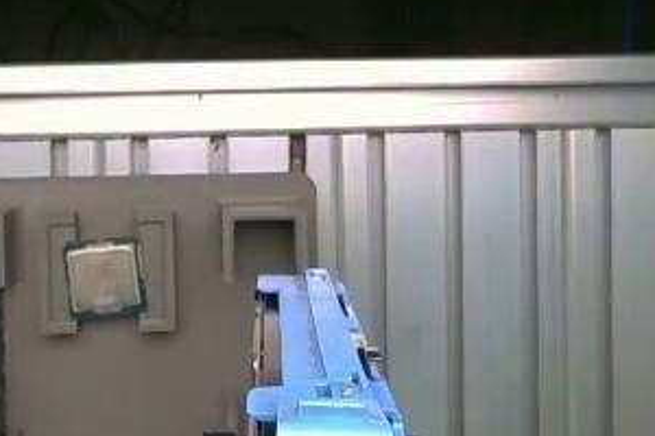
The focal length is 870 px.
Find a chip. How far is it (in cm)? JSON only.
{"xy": [101, 280], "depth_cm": 41.5}
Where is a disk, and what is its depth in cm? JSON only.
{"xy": [328, 424], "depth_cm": 13.4}
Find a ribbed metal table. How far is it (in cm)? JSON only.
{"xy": [623, 304], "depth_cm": 45.4}
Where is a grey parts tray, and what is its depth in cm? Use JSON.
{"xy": [101, 349], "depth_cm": 42.6}
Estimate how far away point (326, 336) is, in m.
0.180
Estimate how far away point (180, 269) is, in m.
0.427
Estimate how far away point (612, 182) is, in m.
0.452
